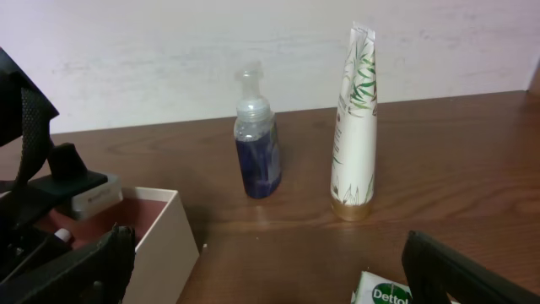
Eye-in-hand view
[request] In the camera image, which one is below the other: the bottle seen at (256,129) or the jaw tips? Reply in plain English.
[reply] In the camera image, the jaw tips are below the bottle seen at (256,129).
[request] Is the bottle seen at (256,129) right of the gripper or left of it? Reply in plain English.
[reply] To line up with the bottle seen at (256,129), the gripper must shift left.
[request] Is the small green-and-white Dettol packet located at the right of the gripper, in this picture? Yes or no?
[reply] Yes
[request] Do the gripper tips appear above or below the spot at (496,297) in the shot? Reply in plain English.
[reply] The gripper tips appear above the spot at (496,297) in the shot.
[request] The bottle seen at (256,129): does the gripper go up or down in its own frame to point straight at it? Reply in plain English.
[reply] In the gripper's frame, the vertical direction toward the bottle seen at (256,129) is down.
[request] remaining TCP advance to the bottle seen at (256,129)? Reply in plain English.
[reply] Depth-wise, along the approach, the bottle seen at (256,129) lies in front of the fingers by 9.3 inches.
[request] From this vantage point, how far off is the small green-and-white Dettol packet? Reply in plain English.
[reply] From the viewpoint of this photo, the small green-and-white Dettol packet is 8.5 inches away.
